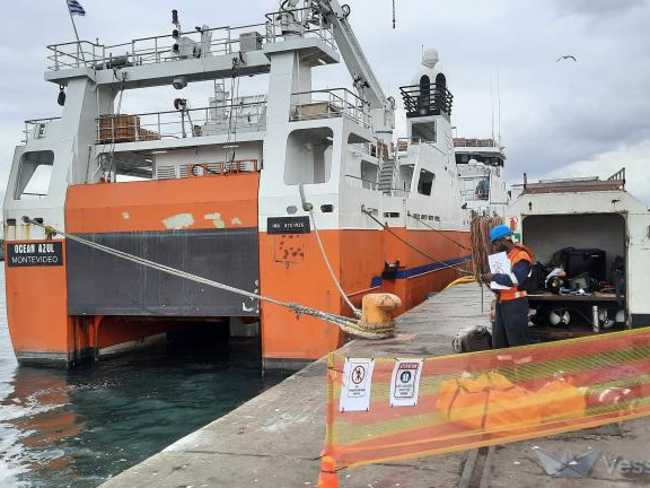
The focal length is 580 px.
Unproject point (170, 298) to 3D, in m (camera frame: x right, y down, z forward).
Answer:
(-2.87, 1.02, 10.92)

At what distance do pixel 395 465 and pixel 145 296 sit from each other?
781 centimetres

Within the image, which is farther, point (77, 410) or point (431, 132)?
point (431, 132)

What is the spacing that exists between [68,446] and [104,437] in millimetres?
465

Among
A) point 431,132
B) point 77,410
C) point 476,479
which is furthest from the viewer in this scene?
point 431,132

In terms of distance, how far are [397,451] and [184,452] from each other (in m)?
1.92

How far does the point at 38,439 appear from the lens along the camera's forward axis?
8075 millimetres

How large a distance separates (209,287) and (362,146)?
5.84 m

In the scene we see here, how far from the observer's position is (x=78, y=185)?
11694 mm

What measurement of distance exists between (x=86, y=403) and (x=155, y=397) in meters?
1.07

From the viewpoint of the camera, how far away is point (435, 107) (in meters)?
19.3

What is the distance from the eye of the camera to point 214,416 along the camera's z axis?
8.96m

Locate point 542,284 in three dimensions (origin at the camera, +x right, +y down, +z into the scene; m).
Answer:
(2.86, 0.53, 7.49)

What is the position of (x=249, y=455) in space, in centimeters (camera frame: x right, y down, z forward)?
(-63, 177, 486)

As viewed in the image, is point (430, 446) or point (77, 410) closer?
point (430, 446)

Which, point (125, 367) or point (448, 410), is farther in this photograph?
point (125, 367)

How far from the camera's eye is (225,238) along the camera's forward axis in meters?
10.7

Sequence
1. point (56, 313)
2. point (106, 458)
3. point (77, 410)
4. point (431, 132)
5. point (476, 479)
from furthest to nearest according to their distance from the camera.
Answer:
1. point (431, 132)
2. point (56, 313)
3. point (77, 410)
4. point (106, 458)
5. point (476, 479)

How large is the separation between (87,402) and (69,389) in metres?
1.04

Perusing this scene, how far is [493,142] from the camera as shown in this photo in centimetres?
3141

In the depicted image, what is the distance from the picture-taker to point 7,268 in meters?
12.0

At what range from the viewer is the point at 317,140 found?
12023 millimetres

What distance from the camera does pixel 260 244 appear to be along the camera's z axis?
10.5m
